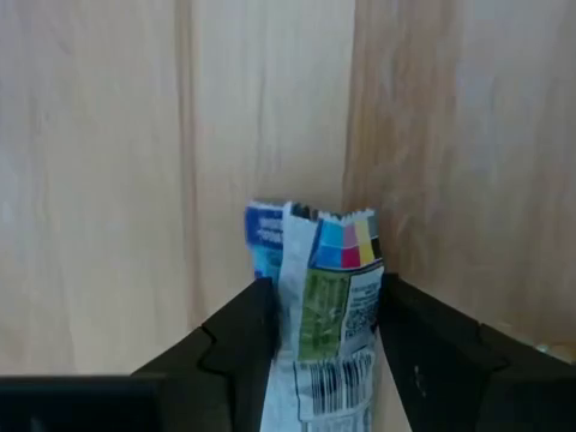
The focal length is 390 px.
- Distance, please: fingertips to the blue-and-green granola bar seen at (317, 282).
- roughly 0.6 inches
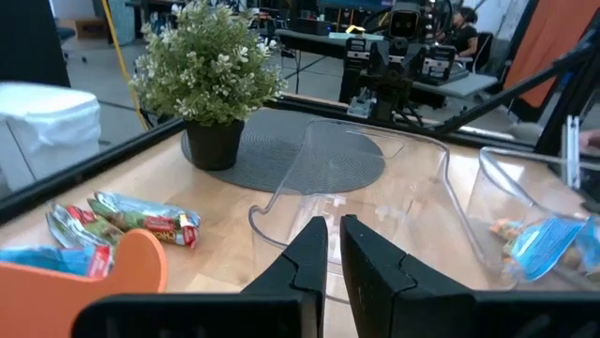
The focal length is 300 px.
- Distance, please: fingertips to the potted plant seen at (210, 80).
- roughly 12.4 inches
